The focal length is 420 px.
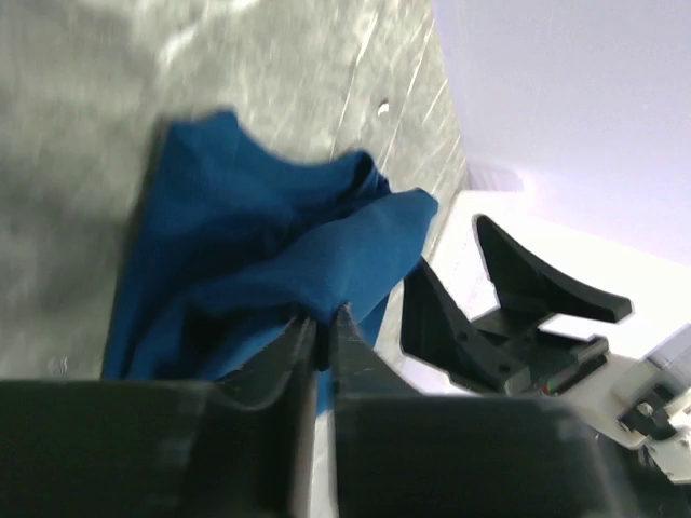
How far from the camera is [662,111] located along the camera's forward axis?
13.13 inches

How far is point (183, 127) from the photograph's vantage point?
0.15 m

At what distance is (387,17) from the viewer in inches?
10.46

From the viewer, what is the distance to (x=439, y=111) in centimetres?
43.8

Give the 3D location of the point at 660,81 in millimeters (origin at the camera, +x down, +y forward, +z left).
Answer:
(-130, 302, -228)

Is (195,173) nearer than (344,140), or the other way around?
(195,173)

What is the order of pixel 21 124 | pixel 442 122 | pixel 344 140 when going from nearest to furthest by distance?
1. pixel 21 124
2. pixel 344 140
3. pixel 442 122

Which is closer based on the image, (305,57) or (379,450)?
(379,450)

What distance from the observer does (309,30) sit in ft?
0.67

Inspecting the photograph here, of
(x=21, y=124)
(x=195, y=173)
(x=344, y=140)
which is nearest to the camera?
(x=21, y=124)

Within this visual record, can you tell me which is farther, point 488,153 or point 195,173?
point 488,153

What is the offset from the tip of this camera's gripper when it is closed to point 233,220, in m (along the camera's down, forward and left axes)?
(-0.037, 0.045, 0.045)

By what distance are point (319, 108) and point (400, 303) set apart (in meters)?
0.41

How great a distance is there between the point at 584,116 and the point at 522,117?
67mm

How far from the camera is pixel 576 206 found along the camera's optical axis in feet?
2.19

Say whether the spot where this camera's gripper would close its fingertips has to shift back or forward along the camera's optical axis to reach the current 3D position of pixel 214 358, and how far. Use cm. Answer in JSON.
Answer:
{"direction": "forward", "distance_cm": 1.9}

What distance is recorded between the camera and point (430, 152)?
1.514 ft

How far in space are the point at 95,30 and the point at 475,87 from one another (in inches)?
15.08

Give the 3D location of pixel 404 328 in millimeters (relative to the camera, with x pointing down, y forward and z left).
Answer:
(49, 312, -44)

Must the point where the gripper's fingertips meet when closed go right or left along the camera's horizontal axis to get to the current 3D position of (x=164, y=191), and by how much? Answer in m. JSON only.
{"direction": "left", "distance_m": 0.062}

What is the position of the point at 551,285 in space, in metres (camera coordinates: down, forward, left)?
(0.017, 0.294, -0.145)

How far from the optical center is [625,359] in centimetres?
24.2

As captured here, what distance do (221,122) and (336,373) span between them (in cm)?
12.6

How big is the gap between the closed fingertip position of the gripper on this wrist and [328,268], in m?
0.02

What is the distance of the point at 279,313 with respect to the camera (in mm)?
152

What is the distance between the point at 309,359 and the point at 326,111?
0.19 m

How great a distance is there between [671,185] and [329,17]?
43.1 cm
